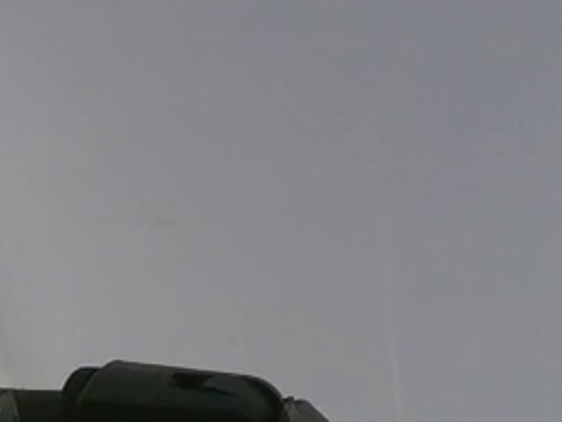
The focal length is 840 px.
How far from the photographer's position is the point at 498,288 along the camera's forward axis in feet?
1.400

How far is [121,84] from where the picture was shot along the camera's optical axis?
417 millimetres

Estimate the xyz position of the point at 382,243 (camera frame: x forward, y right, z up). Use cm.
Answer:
(42.7, 5.0, -1.7)

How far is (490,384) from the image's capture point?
0.448 m

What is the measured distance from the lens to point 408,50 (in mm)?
391

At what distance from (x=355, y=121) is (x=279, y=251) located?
0.078m

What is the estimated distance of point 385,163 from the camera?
412 mm

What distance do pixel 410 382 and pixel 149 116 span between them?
0.197 meters

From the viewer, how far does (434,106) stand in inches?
15.70

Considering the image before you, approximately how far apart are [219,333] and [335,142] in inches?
4.96

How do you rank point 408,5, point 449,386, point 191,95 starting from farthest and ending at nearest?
point 449,386
point 191,95
point 408,5

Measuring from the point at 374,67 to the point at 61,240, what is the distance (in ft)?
0.624

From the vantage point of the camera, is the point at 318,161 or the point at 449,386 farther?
the point at 449,386

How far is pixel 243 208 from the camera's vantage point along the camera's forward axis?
432 millimetres

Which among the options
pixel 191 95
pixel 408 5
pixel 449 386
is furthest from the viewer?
pixel 449 386

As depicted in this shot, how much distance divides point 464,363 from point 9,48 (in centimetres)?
28.2

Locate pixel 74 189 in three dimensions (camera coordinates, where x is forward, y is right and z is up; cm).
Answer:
(44.2, -11.0, 1.2)

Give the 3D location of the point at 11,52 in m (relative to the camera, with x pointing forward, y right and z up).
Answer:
(0.419, -0.135, 0.079)

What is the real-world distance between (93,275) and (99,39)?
13.0cm

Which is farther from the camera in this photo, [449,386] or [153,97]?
[449,386]

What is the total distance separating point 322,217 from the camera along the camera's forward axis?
0.427 metres

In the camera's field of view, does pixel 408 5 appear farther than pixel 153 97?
No

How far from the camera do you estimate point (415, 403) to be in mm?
459
